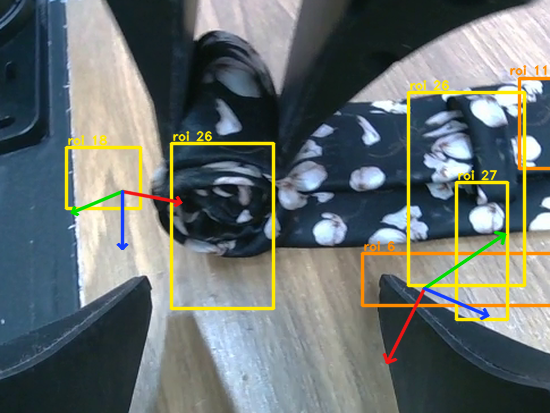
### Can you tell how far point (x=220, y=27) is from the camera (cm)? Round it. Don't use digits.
twenty-four centimetres

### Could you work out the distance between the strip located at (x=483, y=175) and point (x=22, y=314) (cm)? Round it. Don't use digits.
eighteen centimetres

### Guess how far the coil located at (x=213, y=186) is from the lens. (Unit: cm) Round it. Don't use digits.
thirteen centimetres

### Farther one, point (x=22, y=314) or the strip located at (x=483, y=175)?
point (x=22, y=314)

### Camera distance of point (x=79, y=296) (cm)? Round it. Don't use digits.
seventeen centimetres

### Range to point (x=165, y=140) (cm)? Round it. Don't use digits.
fourteen centimetres

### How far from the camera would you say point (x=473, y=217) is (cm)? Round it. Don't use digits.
fifteen centimetres

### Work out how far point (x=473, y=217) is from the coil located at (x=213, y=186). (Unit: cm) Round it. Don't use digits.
nine centimetres

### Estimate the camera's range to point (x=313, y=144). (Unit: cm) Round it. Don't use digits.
eighteen centimetres

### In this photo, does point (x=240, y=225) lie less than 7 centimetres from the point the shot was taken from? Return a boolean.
false

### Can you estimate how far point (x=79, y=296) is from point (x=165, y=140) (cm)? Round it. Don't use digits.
eight centimetres

